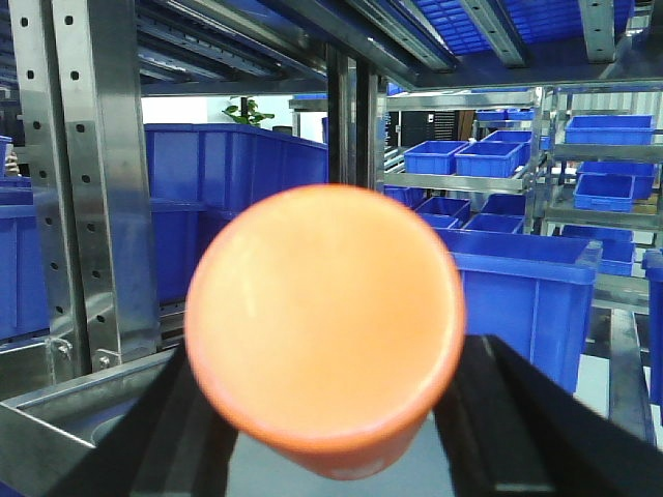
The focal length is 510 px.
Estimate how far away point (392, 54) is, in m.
0.929
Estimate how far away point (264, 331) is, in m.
0.079
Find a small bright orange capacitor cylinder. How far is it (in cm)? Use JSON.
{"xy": [325, 323], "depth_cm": 8.0}
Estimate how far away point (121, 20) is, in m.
0.492
